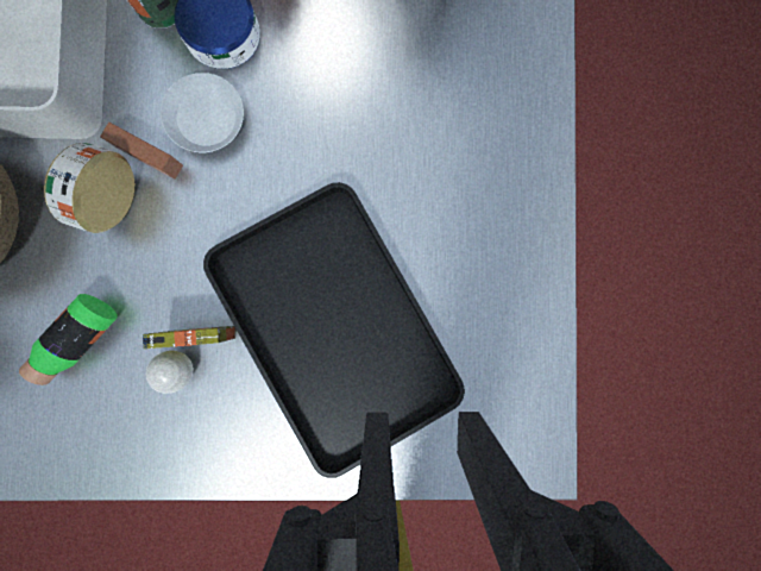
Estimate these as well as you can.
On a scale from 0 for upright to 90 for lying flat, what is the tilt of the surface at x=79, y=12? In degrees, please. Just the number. 0
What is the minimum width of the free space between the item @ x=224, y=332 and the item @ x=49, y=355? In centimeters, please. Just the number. 4.9
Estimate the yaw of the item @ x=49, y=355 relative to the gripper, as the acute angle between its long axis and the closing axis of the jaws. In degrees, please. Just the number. 49
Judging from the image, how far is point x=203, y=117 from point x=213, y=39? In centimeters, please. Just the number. 7.9
